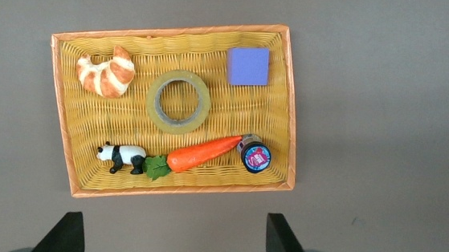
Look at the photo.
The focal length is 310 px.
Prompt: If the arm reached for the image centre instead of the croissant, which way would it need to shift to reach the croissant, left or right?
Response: Left

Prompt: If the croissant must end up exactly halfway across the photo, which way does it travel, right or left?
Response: Right

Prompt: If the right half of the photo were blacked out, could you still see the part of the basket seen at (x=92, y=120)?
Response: Yes

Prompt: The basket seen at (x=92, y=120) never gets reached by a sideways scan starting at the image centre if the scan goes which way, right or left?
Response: Right

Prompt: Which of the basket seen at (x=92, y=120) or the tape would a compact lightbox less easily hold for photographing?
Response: The basket

